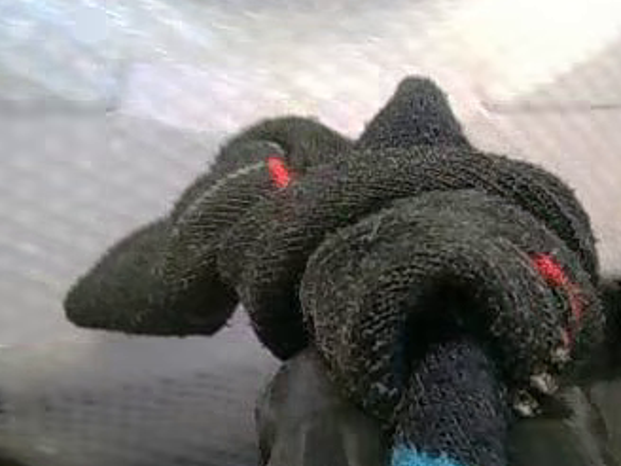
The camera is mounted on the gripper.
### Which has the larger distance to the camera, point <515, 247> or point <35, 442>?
I think point <35, 442>.

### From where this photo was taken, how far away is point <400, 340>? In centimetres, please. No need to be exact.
The depth is 7 centimeters.

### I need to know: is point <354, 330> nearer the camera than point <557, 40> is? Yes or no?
yes

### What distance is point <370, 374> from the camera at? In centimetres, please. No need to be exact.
About 7 centimeters.

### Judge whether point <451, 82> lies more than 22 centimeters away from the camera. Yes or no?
yes

